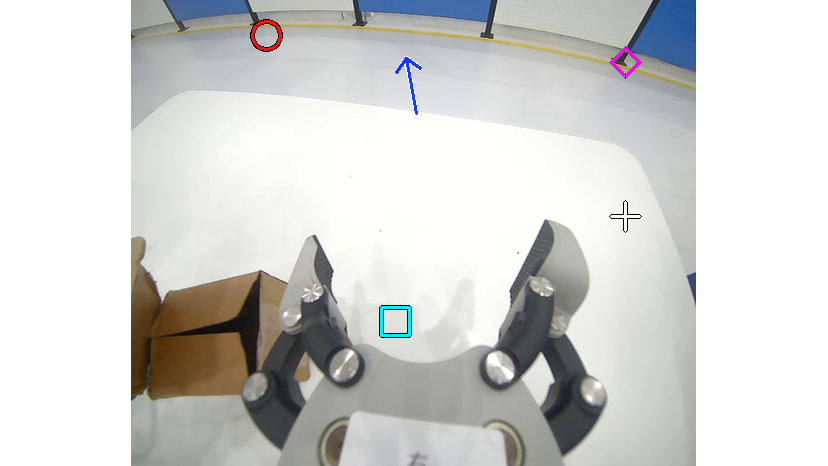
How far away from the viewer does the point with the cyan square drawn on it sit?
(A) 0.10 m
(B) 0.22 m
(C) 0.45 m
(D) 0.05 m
B
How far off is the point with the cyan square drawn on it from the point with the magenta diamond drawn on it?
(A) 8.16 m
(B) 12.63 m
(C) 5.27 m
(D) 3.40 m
D
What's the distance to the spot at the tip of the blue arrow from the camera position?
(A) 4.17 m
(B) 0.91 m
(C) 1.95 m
C
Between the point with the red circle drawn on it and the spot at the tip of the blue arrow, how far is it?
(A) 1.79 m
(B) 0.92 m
A
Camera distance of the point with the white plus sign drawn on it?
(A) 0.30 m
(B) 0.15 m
A
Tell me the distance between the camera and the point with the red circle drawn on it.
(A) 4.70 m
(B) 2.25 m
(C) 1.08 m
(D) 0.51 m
B
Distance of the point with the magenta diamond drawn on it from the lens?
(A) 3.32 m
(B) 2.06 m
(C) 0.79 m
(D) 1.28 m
B
